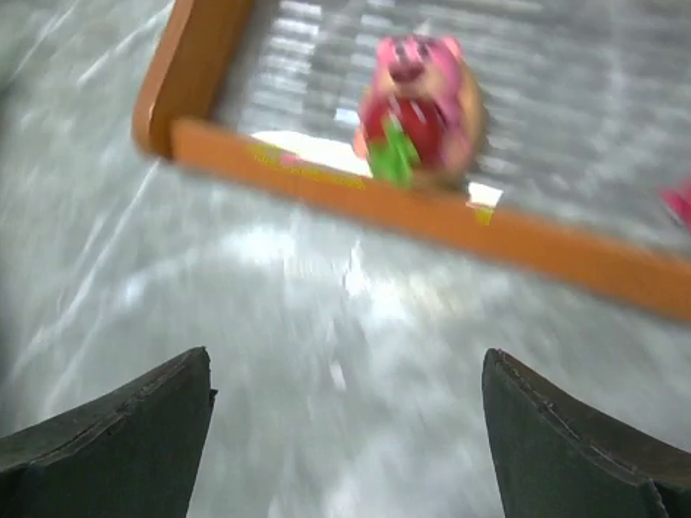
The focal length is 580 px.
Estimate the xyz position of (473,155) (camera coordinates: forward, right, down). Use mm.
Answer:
(253, 56, -45)

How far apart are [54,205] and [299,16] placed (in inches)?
6.74

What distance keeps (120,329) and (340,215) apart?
0.430 feet

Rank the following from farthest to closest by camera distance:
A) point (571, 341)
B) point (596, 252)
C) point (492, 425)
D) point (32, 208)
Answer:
point (32, 208), point (571, 341), point (596, 252), point (492, 425)

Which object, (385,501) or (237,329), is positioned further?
(237,329)

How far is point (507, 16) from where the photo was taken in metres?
0.270

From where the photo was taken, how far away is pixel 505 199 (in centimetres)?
25.4

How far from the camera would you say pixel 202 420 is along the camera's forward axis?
0.464 feet

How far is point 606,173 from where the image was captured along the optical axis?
0.797ft

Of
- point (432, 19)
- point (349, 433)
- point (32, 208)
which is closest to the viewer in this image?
point (349, 433)

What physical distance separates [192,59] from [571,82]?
17.6 cm

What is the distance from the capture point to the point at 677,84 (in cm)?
24.1

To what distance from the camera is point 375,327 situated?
261mm

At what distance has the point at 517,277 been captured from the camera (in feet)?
0.807

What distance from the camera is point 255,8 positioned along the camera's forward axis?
31.3cm

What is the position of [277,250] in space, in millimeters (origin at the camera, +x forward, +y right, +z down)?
(283, -33, -4)

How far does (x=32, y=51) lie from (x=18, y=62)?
0.011 meters

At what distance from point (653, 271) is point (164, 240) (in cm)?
22.9

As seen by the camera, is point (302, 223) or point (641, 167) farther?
point (302, 223)

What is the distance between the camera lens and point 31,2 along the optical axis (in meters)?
0.365

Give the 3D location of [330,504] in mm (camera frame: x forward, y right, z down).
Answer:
(252, -7, 110)

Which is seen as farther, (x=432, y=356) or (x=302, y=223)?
(x=302, y=223)

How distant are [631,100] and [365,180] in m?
0.120
